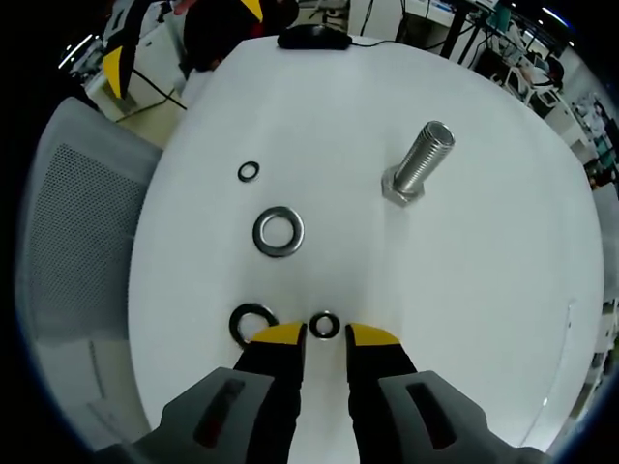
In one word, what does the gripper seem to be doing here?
Grasping
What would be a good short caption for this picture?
Gripper over washers and a bolt
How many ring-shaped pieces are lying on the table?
Four rings
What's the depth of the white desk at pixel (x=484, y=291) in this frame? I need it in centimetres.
12.3 cm.
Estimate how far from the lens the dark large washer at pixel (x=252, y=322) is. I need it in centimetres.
12.2 cm.
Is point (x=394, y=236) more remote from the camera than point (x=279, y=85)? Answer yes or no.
No.
